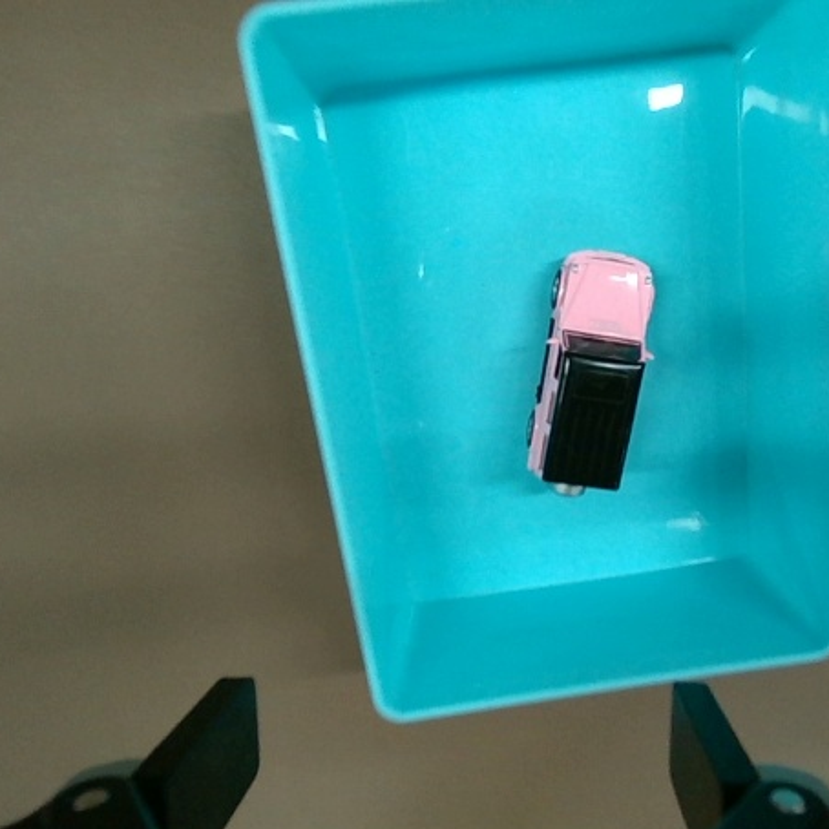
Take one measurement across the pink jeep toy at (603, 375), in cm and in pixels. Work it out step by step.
Real size ~ 5.2 cm
Endpoints: (542, 365), (640, 382)
Apparent size = sqrt((640 - 542)**2 + (382 - 365)**2) = 99 px
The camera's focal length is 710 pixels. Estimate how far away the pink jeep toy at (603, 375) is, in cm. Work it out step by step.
Depth = focal length * real size / apparent size = 710 * 5.2 / 99 = 37.3 cm
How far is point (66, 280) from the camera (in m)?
0.373
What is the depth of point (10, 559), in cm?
41.3
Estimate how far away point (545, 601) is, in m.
0.435
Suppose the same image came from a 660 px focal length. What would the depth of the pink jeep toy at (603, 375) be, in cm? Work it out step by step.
Depth = focal length * real size / apparent size = 660 * 5.2 / 99 = 34.7 cm
